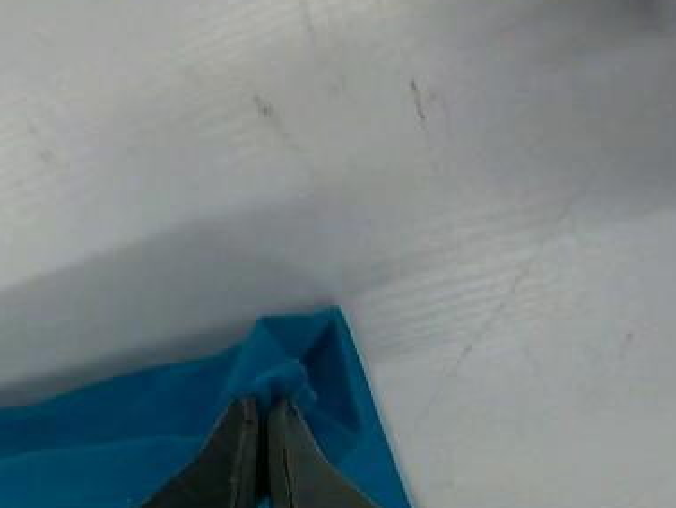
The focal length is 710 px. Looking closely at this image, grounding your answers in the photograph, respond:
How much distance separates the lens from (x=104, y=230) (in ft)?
0.693

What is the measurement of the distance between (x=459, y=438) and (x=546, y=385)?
32 mm

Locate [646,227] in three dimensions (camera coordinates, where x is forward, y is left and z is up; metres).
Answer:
(0.218, -0.090, 0.007)

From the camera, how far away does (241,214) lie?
21.2 cm

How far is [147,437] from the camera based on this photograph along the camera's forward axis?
21.8cm

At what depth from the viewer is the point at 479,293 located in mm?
220

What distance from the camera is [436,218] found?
8.44 inches

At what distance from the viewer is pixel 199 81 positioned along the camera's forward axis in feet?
0.667

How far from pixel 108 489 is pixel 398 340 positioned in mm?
106

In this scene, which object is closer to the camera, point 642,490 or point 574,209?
point 574,209

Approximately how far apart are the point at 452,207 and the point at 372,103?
38 millimetres

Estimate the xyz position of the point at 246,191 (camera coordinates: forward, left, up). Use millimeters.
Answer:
(211, 27, 18)

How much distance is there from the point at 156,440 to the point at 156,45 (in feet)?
0.389

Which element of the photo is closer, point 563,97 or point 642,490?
point 563,97

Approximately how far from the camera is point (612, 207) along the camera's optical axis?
0.216m

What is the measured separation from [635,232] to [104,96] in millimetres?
160

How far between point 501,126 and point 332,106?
0.048 meters

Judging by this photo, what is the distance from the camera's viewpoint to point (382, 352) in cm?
22.3

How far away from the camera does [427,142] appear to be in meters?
0.210

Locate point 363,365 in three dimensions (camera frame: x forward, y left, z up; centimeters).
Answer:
(22.4, -0.8, -3.6)
